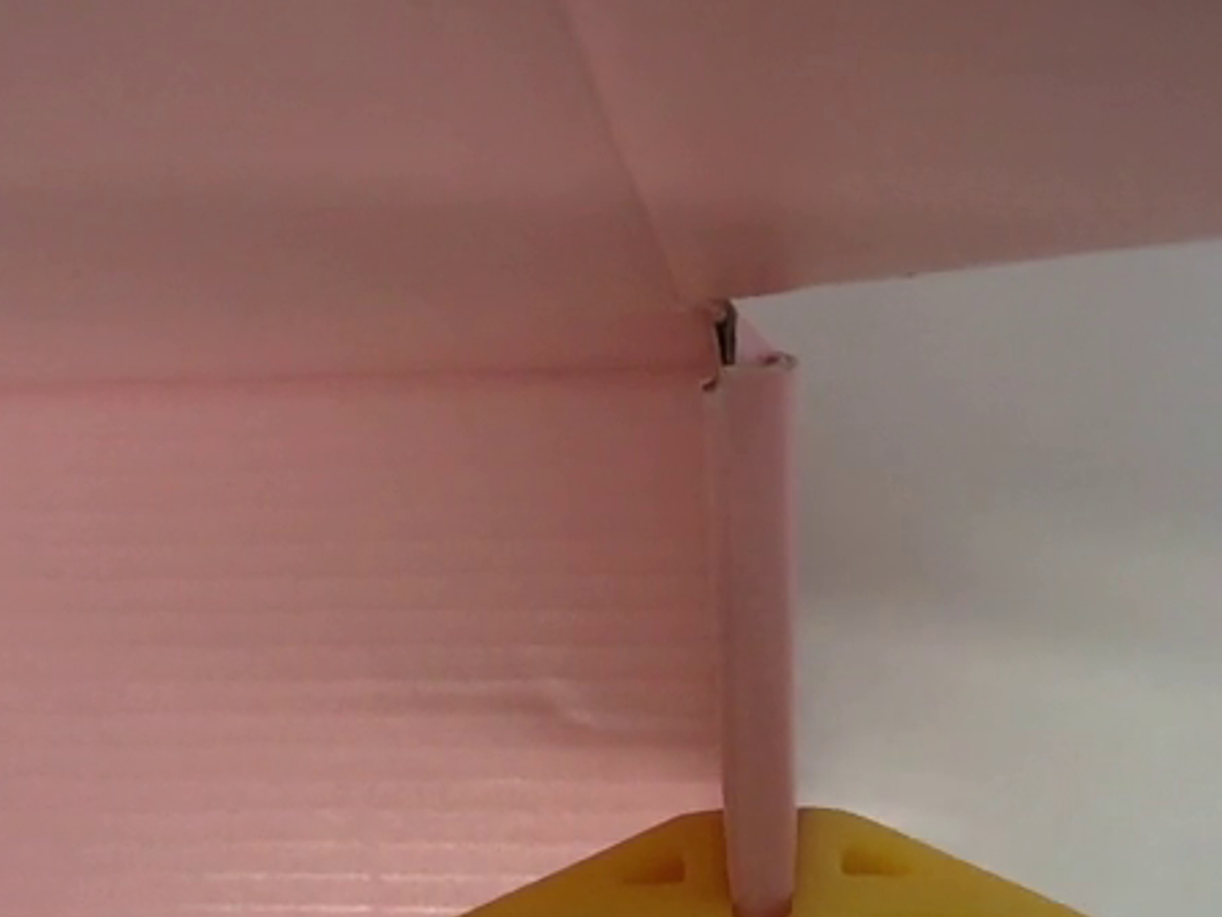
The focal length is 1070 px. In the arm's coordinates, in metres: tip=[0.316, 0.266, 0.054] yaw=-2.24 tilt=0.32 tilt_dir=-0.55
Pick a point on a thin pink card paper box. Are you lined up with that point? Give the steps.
Thin pink card paper box: at (940, 39)
Spot straight below the gripper: (776, 725)
Gap right in the image ≈ 0.018 m
Gap up in the image ≈ 0.077 m
Image right, in the arm's axes = (cos(yaw), sin(yaw)) = (cos(-2.24), sin(-2.24)) = (-0.620, -0.784)
Image up, in the arm's axes = (-sin(yaw), cos(yaw)) = (0.784, -0.620)
Move = gap right · image right + gap up · image up = 0.018 · (-0.620, -0.784) + 0.077 · (0.784, -0.620) = (0.049, -0.062) m
Goal = tip + move = (0.316, 0.266) + (0.049, -0.062) = (0.365, 0.204) m
Distance to move = √(0.049² + (-0.062)²) = 0.079 m
Lined up (within 0.02 m)? 0.079 ≥ 0.02, so no
